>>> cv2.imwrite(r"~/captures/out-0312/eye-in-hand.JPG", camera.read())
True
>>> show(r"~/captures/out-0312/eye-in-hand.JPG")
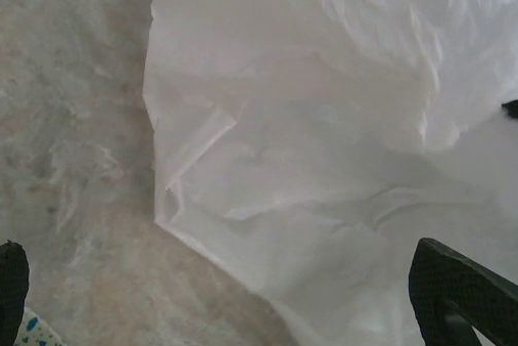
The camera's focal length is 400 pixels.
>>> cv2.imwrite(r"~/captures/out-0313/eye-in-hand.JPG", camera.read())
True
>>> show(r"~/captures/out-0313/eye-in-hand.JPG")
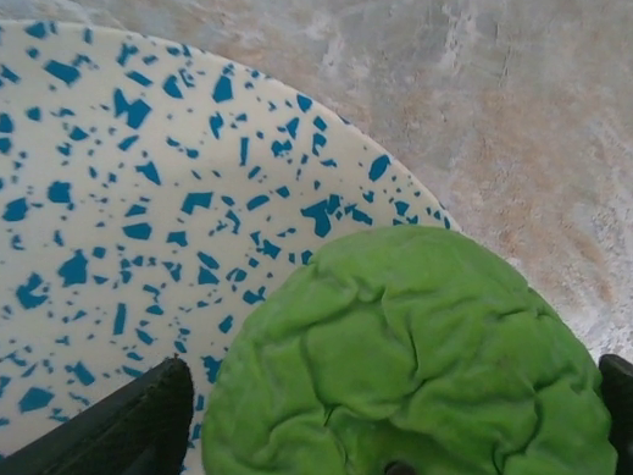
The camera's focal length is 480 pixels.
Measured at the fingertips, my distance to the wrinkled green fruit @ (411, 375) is 26 mm.
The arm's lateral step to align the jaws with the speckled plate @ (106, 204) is 70 mm left.
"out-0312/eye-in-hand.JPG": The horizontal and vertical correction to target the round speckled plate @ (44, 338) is 90 mm left and 121 mm down.
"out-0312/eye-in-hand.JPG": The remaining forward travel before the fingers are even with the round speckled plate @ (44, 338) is 63 mm.
